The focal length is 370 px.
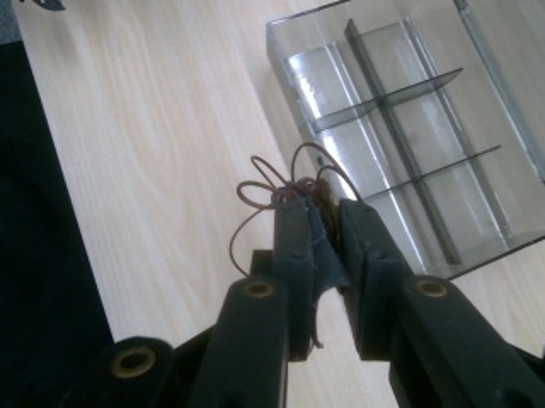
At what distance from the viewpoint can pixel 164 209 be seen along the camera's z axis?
0.830ft

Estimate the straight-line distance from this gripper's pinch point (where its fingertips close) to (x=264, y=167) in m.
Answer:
0.151

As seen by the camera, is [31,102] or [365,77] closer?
[365,77]

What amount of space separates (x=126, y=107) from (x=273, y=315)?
0.786 feet

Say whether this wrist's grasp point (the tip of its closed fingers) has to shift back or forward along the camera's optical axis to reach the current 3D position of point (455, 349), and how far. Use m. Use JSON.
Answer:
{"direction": "back", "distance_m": 0.058}

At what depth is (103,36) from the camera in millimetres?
272

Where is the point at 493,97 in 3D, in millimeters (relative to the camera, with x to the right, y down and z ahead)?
(166, -80, 270)

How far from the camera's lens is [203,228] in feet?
0.824

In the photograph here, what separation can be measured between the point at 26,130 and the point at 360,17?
26.6 centimetres

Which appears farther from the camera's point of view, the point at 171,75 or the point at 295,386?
the point at 171,75

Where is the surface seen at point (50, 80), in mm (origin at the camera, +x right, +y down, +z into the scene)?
(-156, -87, 266)

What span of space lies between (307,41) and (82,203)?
19.3 cm

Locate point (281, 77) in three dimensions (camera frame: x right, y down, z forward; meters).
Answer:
(0.007, -0.088, 0.257)

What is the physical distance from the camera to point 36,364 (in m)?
0.251

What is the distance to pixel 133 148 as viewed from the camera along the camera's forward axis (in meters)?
0.259

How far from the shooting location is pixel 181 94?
266 millimetres

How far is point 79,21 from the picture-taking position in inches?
10.76

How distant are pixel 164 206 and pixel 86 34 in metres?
0.140

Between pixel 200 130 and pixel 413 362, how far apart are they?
8.85 inches

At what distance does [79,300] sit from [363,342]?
0.227 meters

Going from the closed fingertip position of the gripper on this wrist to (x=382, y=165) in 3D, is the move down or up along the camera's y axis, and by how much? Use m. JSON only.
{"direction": "up", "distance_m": 0.034}

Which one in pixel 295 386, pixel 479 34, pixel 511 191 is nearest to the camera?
pixel 295 386

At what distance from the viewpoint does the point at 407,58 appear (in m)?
0.274

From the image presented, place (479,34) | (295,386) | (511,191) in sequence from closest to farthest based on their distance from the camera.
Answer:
1. (295,386)
2. (511,191)
3. (479,34)

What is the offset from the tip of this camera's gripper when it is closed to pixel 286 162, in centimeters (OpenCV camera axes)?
(-0.3, -3.6, 14.7)

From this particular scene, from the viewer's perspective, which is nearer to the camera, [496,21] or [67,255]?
[67,255]

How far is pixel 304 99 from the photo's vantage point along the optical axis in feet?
0.878
